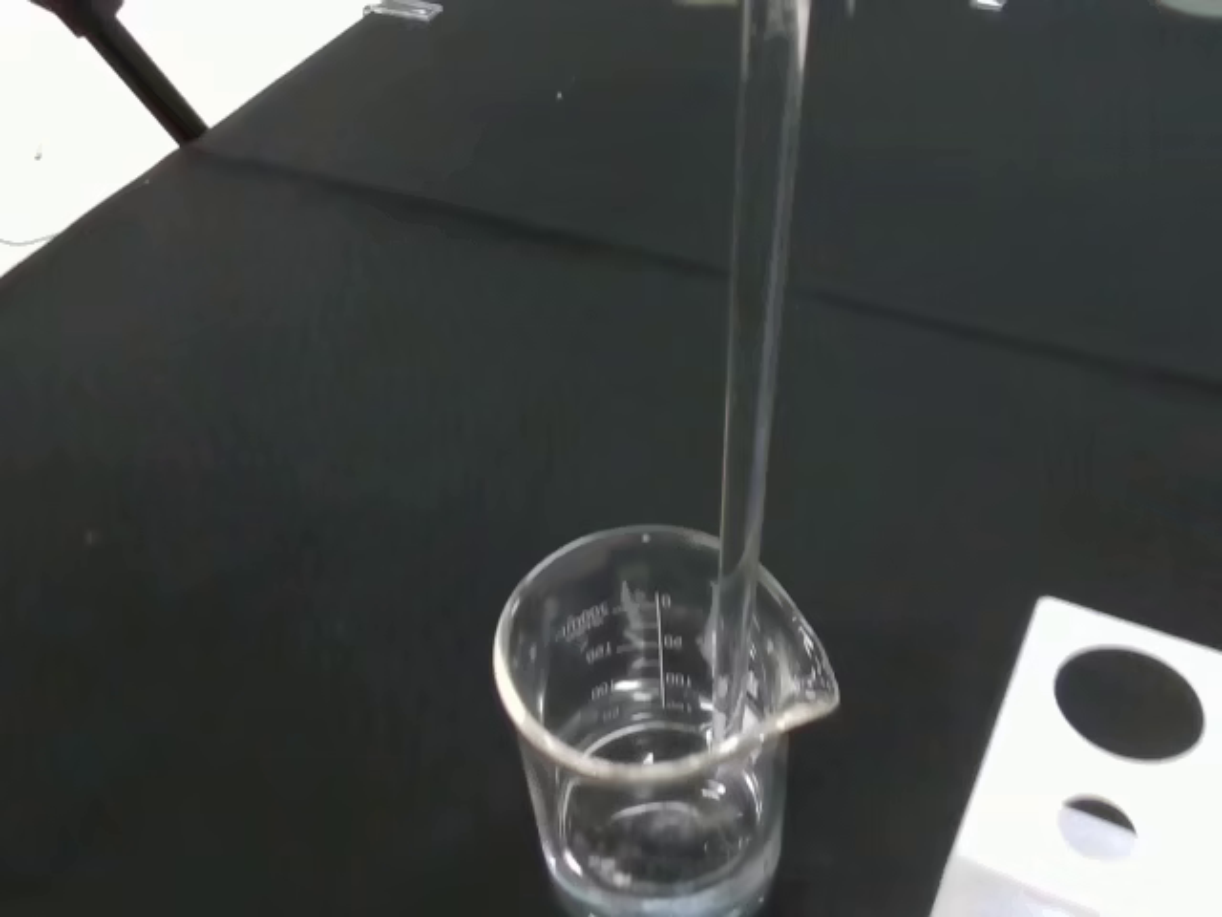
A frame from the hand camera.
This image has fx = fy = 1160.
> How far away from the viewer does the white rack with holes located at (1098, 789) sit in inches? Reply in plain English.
From the lens, the white rack with holes located at (1098, 789) is about 9.6 in away.
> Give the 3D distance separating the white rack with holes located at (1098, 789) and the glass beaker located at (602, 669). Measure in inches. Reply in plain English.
The distance from the white rack with holes located at (1098, 789) to the glass beaker located at (602, 669) is 4.9 in.
